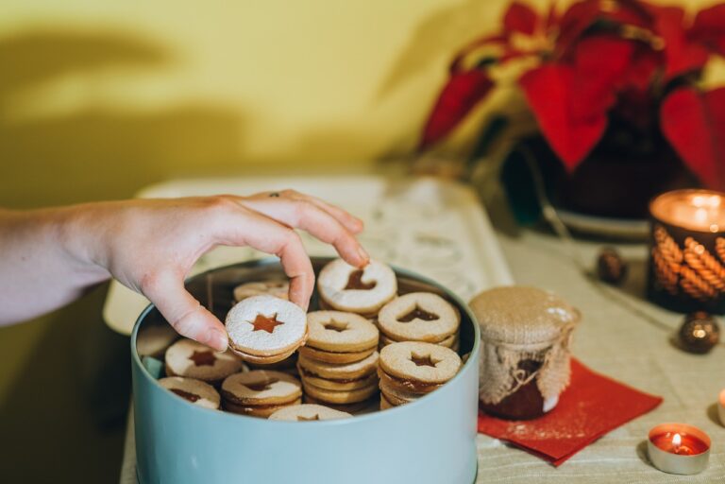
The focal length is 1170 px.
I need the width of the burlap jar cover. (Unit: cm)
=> About 6.3 cm across.
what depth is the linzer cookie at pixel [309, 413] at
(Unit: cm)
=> The linzer cookie at pixel [309, 413] sits about 65.9 cm away.
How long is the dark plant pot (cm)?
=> Probably 16.6 cm.
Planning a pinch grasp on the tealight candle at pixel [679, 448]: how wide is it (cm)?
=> I'd estimate 3.9 cm.
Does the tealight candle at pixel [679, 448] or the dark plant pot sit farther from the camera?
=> It would be the dark plant pot.
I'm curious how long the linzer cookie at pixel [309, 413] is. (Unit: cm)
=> I make the linzer cookie at pixel [309, 413] about 4.6 cm.
